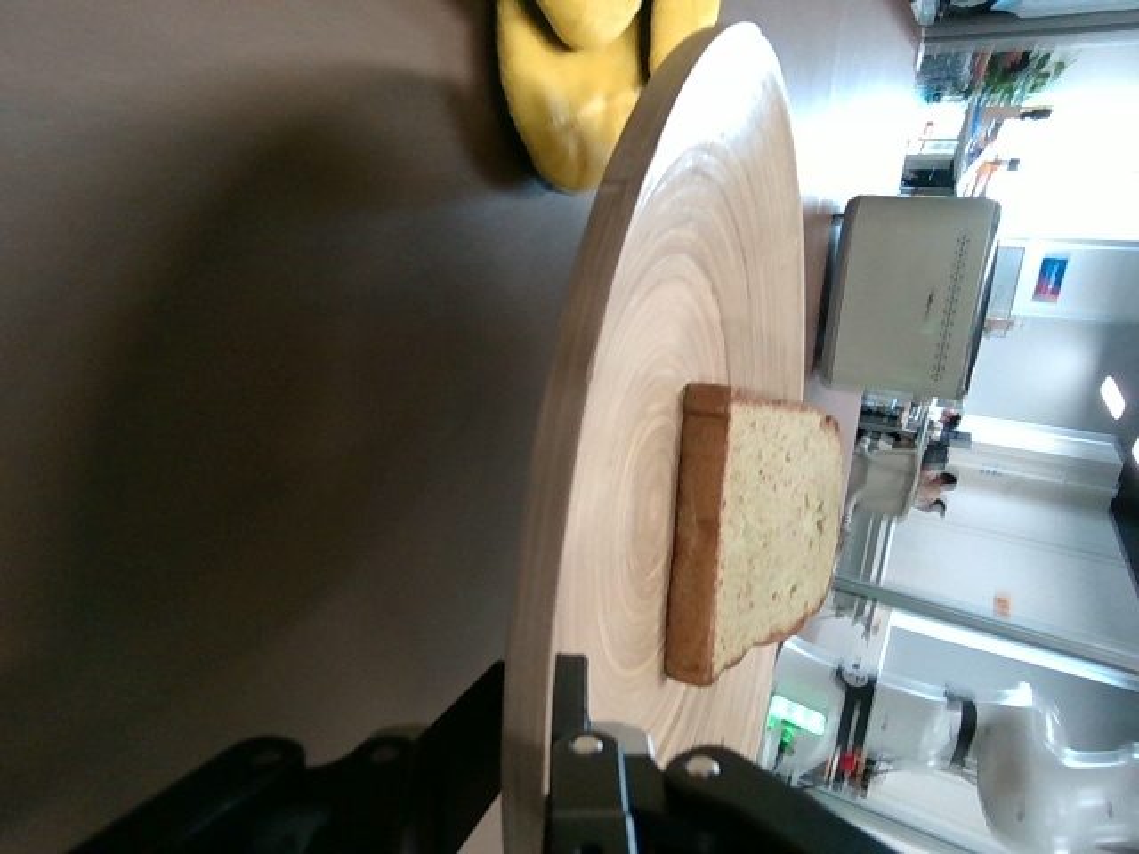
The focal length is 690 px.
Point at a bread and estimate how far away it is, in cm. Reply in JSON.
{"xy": [755, 531], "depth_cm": 27.9}
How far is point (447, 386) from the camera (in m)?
0.237
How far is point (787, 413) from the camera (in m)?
0.296
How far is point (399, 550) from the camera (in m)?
0.231
